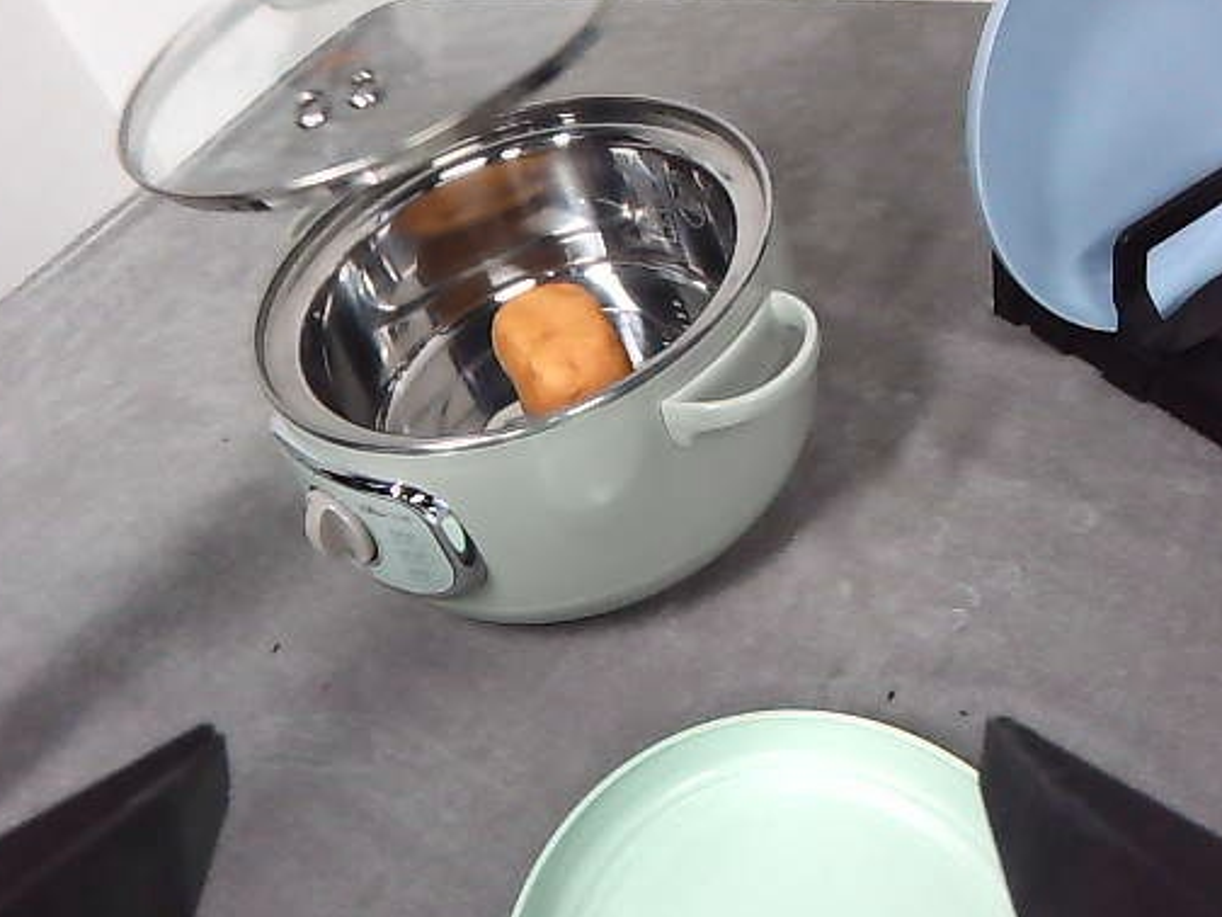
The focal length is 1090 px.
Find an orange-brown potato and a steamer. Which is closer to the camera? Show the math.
Orange-brown potato: at (554, 350), depth ~ 48.7 cm
Steamer: at (537, 425), depth ~ 40.3 cm
Comparison: 40.3 < 48.7
Closer to the camera: steamer
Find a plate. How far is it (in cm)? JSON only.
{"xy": [779, 908], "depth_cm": 39.2}
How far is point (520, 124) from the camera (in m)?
0.54
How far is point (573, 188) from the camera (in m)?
0.54
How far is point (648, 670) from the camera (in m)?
0.48
